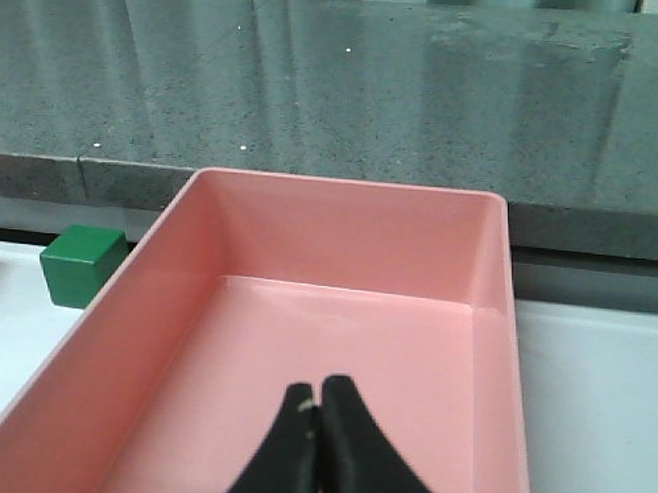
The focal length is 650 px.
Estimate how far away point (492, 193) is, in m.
0.51
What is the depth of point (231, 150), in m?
0.57
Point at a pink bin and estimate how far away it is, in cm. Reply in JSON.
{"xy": [268, 281], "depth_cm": 55.6}
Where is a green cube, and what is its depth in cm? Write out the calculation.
Pixel: (77, 264)
Opposite edges: (50, 297), (104, 228)
Apparent size = sqrt((104 - 50)**2 + (297 - 228)**2) = 88 px
Actual size ~ 6.9 cm
Distance = focal length * actual size / apparent size = 650 * 6.9 / 88 = 51.0 cm
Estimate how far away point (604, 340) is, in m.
0.51
